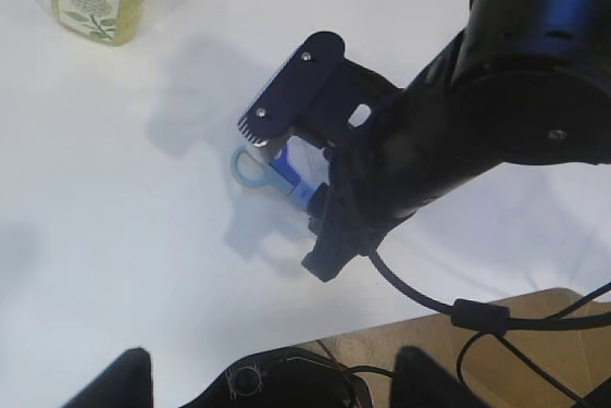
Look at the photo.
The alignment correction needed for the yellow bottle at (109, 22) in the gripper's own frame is 11.0 cm to the left and 8.1 cm up.
